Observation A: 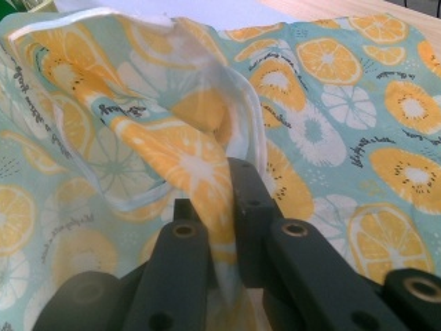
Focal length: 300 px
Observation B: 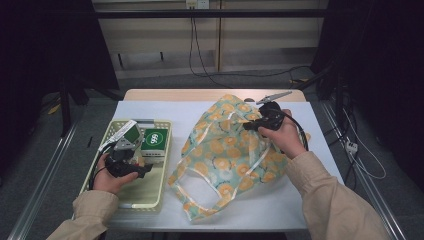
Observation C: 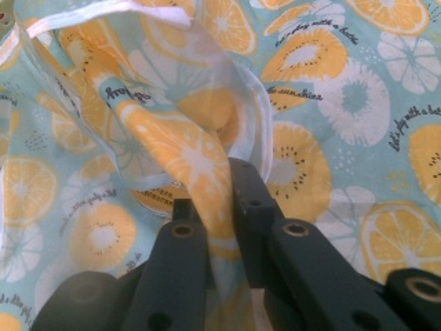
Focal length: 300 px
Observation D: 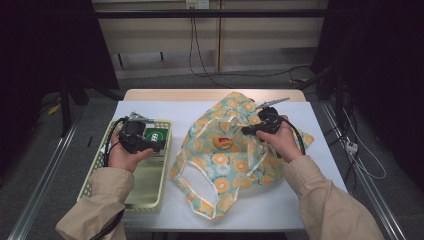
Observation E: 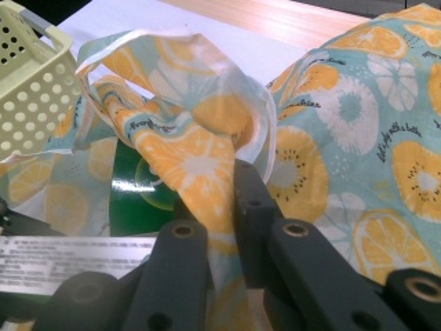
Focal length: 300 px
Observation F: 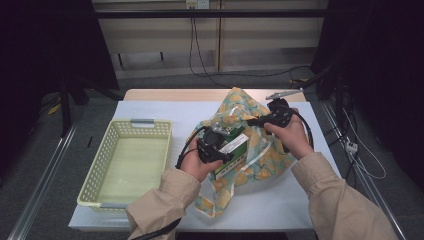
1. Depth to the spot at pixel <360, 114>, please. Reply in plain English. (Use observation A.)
Somewhere near 9.6 in.
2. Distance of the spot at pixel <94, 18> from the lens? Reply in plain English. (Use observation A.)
The camera is 6.2 in from the spot at pixel <94, 18>.
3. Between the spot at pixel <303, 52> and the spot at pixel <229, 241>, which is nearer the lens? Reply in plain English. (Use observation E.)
Looks like the spot at pixel <229, 241>.
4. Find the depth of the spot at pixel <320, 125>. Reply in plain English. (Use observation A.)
Looks like 9.4 in.
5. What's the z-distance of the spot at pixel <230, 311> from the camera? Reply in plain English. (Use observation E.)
Somewhere near 3.4 in.
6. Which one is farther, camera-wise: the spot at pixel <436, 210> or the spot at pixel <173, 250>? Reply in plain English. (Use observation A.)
the spot at pixel <436, 210>
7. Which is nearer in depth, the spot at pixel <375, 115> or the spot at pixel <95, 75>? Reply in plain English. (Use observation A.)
The spot at pixel <95, 75> is nearer.
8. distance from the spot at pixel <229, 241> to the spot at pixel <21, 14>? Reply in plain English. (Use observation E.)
Around 15.7 in, point to point.
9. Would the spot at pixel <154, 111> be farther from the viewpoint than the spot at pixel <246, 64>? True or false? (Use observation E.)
False.
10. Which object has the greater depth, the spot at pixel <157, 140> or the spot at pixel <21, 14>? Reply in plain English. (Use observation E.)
The farther one is the spot at pixel <21, 14>.
